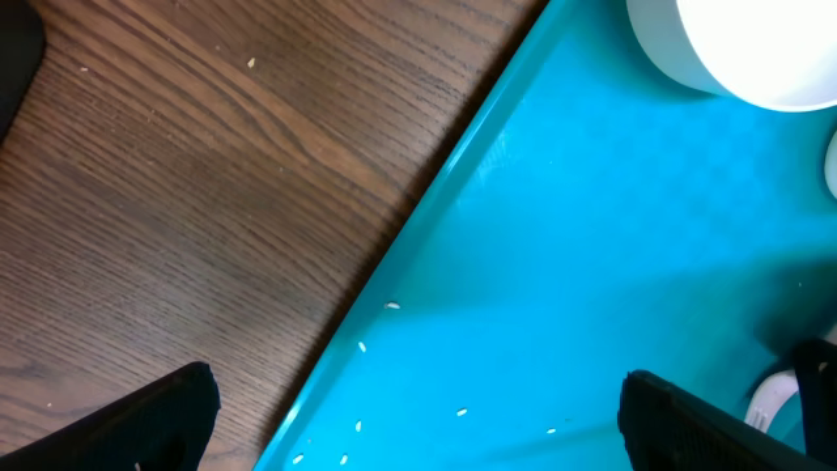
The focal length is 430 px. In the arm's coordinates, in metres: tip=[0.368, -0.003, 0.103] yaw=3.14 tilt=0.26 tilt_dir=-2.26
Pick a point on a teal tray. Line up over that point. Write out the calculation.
Teal tray: at (615, 247)
Where the gripper would land: (378, 249)
Gap right in the image ~ 0.119 m
Gap up in the image ~ -0.002 m
Image right, in the arm's axes = (cos(yaw), sin(yaw)) = (cos(3.14), sin(3.14)) = (-1.000, 0.002)
Image up, in the arm's axes = (-sin(yaw), cos(yaw)) = (-0.002, -1.000)
Move = gap right * image right + gap up * image up = 0.119 * (-1.000, 0.002) + (-0.002) * (-0.002, -1.000) = (-0.119, 0.002) m
New position = tip + move = (0.368, -0.003) + (-0.119, 0.002) = (0.249, -0.001) m
Length of the move = sqrt((-0.119)**2 + 0.002**2) = 0.119 m
Lined up before moving (within 0.02 m)? 0.119 >= 0.02, so no
